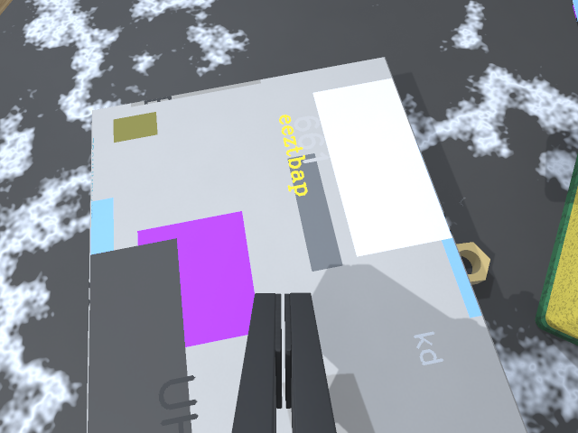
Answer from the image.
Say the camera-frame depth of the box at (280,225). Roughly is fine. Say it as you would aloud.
Six inches.

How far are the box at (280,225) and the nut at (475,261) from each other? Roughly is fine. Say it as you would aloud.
Three inches.

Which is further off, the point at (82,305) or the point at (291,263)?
The point at (82,305).

